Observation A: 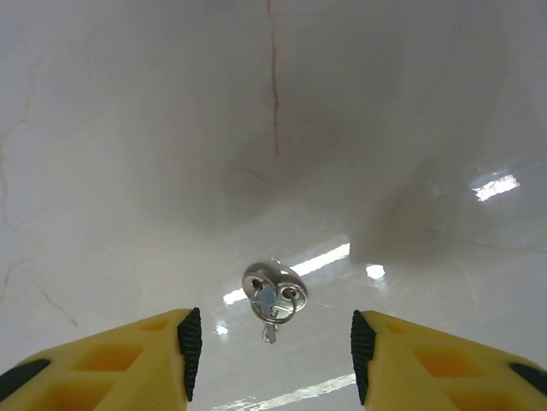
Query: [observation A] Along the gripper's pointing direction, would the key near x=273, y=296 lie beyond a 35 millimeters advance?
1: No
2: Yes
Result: 1
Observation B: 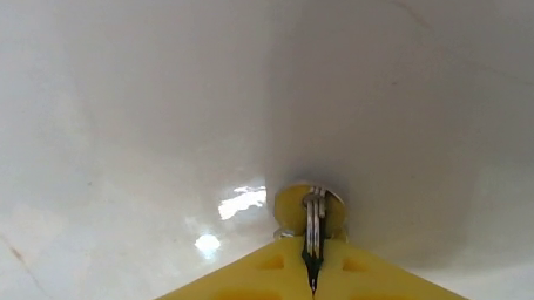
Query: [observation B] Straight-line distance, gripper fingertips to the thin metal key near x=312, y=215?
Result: 13 millimeters
